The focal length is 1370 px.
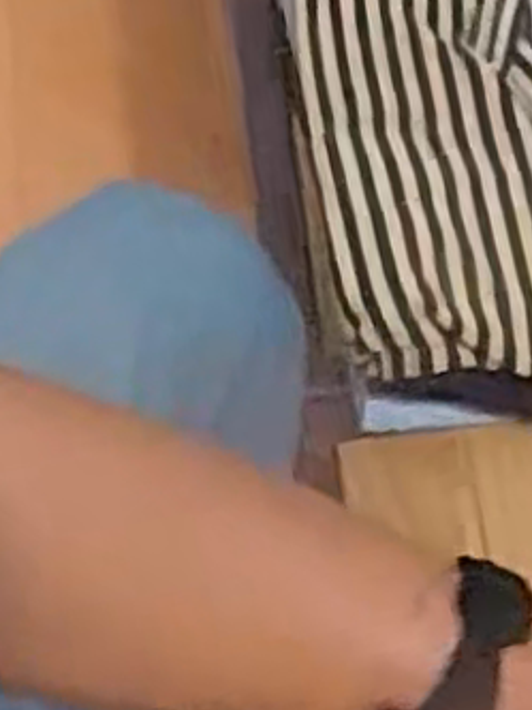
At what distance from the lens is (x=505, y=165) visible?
540 mm

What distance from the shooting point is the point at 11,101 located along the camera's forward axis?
115.8cm

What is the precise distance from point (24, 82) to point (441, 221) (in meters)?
0.714

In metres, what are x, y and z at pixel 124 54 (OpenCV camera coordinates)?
(-0.118, -0.252, 1.162)

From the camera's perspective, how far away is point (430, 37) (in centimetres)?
57.8

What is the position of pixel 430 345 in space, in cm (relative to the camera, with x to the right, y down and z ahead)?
(5.9, -0.3, 49.6)

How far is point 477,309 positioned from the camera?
1.677ft

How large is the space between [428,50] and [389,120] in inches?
1.63

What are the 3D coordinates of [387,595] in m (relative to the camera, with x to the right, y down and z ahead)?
(0.032, 0.063, 0.361)

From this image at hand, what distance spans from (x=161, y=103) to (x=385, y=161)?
61.7 centimetres

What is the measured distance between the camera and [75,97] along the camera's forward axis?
1.158 meters

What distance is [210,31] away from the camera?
114.1 cm

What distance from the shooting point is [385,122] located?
0.556 metres

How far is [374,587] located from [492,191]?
22.4 cm

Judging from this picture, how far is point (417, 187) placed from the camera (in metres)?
0.545

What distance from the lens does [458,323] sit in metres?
0.496

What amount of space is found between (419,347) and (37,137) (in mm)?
722

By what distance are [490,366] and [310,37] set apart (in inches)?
7.06
